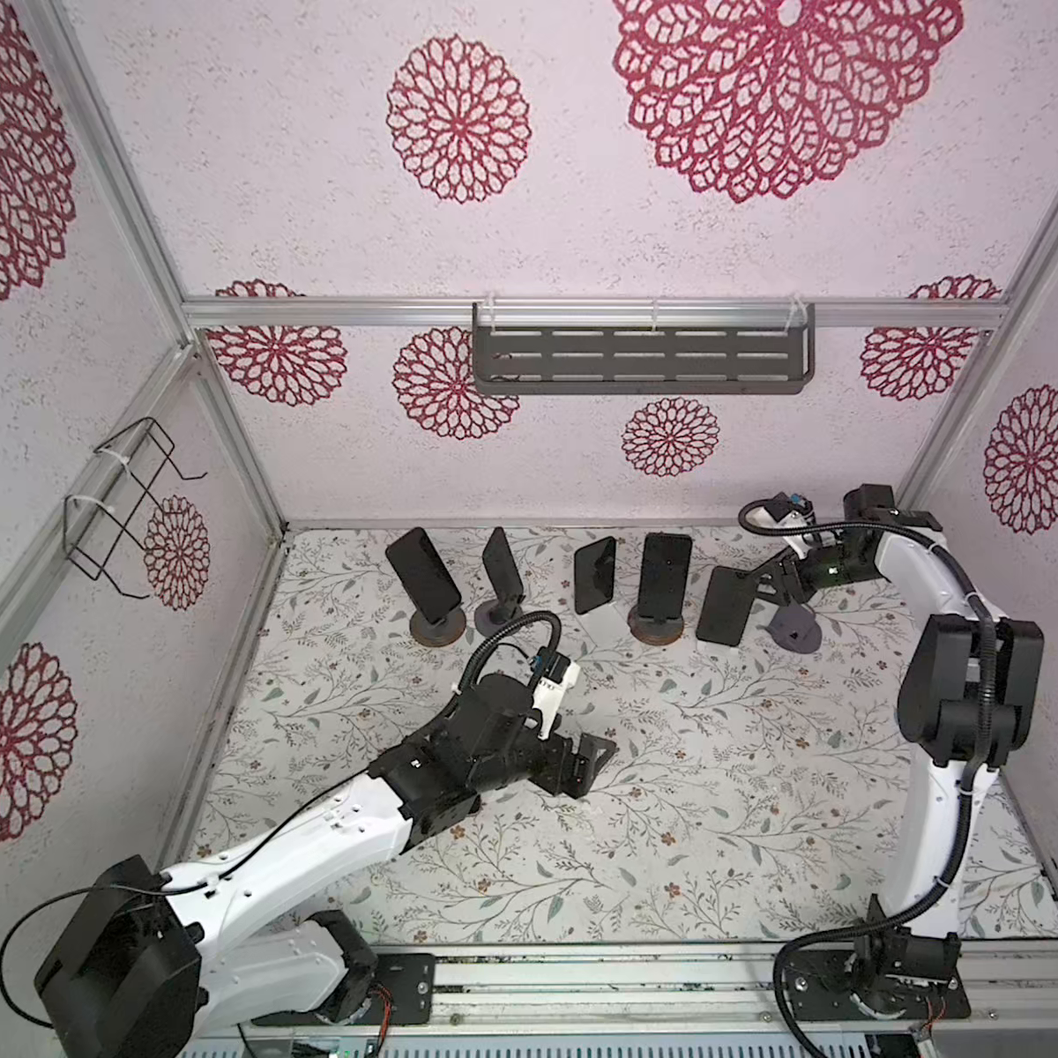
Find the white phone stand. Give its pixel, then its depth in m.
(607, 629), 1.085 m
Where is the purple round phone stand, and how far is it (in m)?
(490, 616), 1.089 m
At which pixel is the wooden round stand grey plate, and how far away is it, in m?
(655, 632), 1.081 m
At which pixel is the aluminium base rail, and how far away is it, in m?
(885, 991), 0.694 m
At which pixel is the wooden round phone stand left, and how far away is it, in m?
(428, 634), 1.062 m
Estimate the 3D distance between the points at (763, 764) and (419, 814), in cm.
56.6
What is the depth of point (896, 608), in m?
1.122
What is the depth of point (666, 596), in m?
1.021
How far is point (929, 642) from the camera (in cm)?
60.1
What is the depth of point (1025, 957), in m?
0.789
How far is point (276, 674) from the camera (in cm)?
103.3
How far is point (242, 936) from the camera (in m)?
0.467
